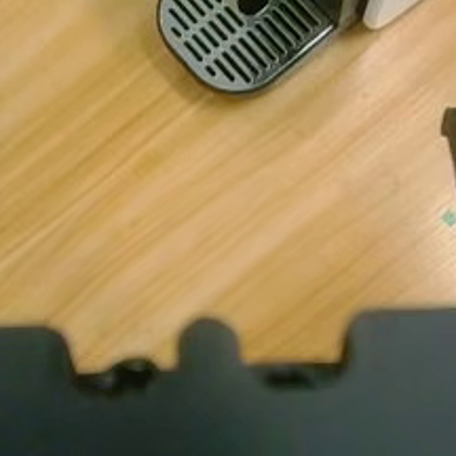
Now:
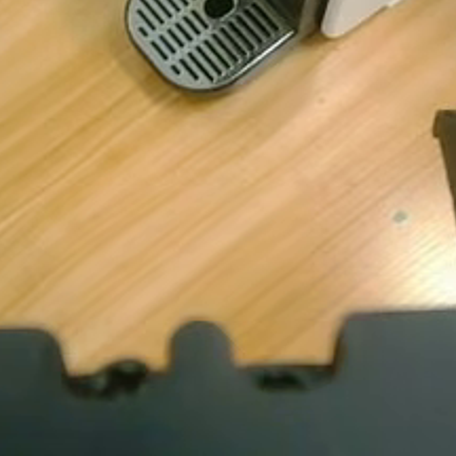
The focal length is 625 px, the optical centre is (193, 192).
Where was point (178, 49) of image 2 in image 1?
[212, 49]
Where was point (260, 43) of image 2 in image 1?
[298, 39]
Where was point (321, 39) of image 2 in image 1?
[363, 30]
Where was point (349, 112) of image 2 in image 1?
[393, 107]
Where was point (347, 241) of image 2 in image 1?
[392, 244]
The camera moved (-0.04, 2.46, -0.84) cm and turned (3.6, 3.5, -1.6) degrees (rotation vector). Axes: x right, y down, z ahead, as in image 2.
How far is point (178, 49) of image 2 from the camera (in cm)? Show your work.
Same point in image 1: (212, 49)
Lens distortion: small
Corrected for the turn = (212, 49) rotated by (-3.6, -3.5, 1.6) degrees = (177, 90)
Disparity in y = 90 - 49 = 41 px
Pixels from centre = 90 - 192 = -102 px
Depth = (focal length * move down - pixels from centre * move ahead) / disparity = (625 * 2.46 - (-102) * (-0.84)) / 41 = (1537.5 - 85.68) / 41 = 1451.82 / 41 = 35.4 cm
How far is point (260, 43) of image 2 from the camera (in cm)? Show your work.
Same point in image 1: (298, 39)
Lens distortion: small
Corrected for the turn = (298, 39) rotated by (-3.6, -3.5, 1.6) degrees = (262, 84)
Disparity in y = 84 - 43 = 41 px
Pixels from centre = 84 - 192 = -108 px
Depth = (focal length * move down - pixels from centre * move ahead) / disparity = (625 * 2.46 - (-108) * (-0.84)) / 41 = (1537.5 - 90.72) / 41 = 1446.78 / 41 = 35.3 cm
